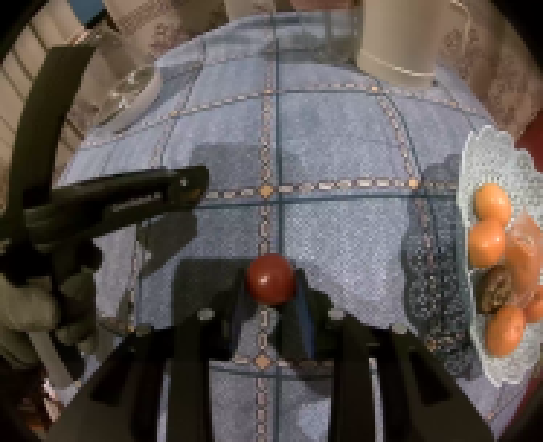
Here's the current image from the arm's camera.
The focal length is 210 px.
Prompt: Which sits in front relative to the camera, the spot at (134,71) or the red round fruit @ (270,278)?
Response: red round fruit @ (270,278)

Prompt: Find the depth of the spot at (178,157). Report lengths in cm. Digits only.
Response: 19.6

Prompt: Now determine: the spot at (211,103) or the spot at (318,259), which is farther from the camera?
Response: spot at (211,103)

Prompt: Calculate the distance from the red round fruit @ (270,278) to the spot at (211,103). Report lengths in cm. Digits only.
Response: 22.3

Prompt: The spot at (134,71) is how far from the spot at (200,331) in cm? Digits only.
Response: 44.0

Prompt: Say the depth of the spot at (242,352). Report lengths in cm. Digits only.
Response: 12.8

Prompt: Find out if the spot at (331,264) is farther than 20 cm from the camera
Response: No

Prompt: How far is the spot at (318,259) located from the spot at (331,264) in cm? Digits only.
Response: 1.0

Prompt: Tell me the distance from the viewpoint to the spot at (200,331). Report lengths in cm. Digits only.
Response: 6.7

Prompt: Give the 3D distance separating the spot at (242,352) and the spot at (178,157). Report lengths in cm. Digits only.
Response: 19.0

